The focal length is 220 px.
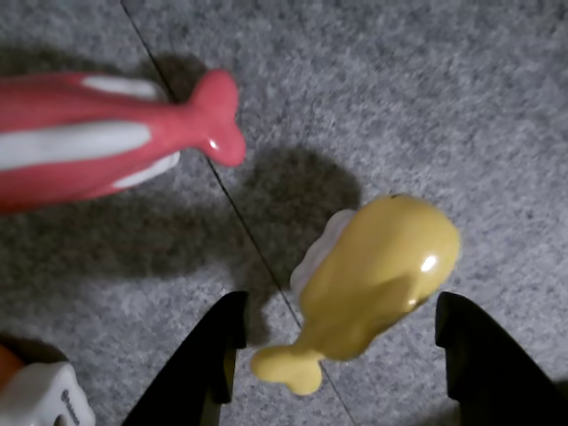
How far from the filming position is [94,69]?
0.111 metres

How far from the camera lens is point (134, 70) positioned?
11.2cm

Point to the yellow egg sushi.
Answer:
(377, 271)
